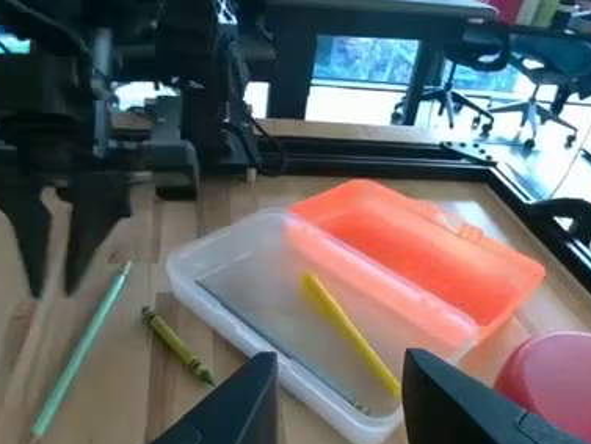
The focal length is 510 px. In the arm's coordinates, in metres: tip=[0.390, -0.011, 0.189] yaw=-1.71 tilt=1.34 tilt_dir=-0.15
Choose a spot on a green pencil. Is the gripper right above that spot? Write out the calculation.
Green pencil: at (49, 410)
Where the gripper would land: below the image
Error right in the image ≈ -0.148 m
Error up in the image ≈ 0.136 m
Image right, in the arm's axes = (cos(yaw), sin(yaw)) = (cos(-1.71), sin(-1.71)) = (-0.139, -0.990)
Image up, in the arm's axes = (-sin(yaw), cos(yaw)) = (0.990, -0.139)
Move = error right × image right + error up × image up = -0.148 × (-0.139, -0.990) + 0.136 × (0.990, -0.139) = (0.155, 0.128) m
New position = tip + move = (0.390, -0.011) + (0.155, 0.128) = (0.545, 0.117) m
Distance to move = √(0.155² + 0.128²) = 0.201 m
Lined up (within 0.02 m)? 0.201 ≥ 0.02, so no
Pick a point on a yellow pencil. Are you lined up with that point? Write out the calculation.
Yellow pencil: at (320, 297)
Where the gripper would land: below the image
Error right in the image ≈ 0.025 m
Error up in the image ≈ 0.266 m
Image right, in the arm's axes = (cos(yaw), sin(yaw)) = (cos(-1.71), sin(-1.71)) = (-0.139, -0.990)
Image up, in the arm's axes = (-sin(yaw), cos(yaw)) = (0.990, -0.139)
Move = error right × image right + error up × image up = 0.025 × (-0.139, -0.990) + 0.266 × (0.990, -0.139) = (0.260, -0.062) m
New position = tip + move = (0.390, -0.011) + (0.260, -0.062) = (0.650, -0.073) m
Distance to move = √(0.260² + (-0.062)²) = 0.267 m
Lined up (within 0.02 m)? 0.267 ≥ 0.02, so no
